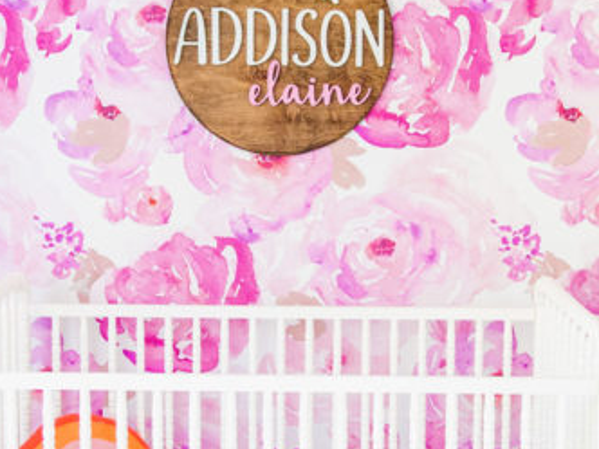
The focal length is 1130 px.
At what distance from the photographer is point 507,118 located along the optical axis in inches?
99.5

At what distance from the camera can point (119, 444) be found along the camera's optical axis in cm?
188

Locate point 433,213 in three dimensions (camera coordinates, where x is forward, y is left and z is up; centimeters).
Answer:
(255, -30, 2)

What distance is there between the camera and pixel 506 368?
8.04ft

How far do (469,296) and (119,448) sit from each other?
993 millimetres

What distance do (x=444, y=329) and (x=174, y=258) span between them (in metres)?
0.64

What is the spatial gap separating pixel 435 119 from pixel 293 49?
1.16 feet

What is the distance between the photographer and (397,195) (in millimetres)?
2550

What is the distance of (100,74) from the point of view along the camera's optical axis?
8.33 feet

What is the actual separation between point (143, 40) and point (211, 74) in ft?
0.56

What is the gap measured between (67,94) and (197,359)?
661 mm

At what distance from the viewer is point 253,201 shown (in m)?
2.56

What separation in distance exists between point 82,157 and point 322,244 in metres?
0.58

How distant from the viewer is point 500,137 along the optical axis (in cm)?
253

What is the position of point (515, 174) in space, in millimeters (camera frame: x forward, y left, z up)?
(2537, -484, 113)

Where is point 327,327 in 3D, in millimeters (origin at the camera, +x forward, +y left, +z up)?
(2579, -64, -235)

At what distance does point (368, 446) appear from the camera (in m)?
2.57

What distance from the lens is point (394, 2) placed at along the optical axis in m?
2.51
